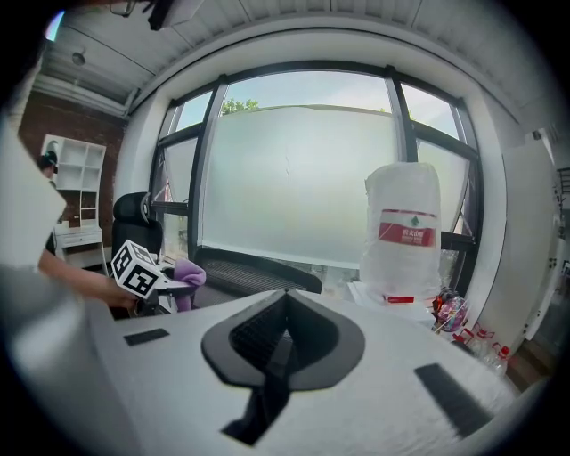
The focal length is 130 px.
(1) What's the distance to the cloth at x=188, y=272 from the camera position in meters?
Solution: 0.288 metres.
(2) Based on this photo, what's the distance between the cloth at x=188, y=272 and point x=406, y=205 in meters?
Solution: 0.642 metres.
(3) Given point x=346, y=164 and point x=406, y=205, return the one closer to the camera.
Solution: Point x=406, y=205.
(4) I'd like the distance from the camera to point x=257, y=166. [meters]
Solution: 1.014 metres.
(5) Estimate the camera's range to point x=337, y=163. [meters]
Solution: 0.894 metres.
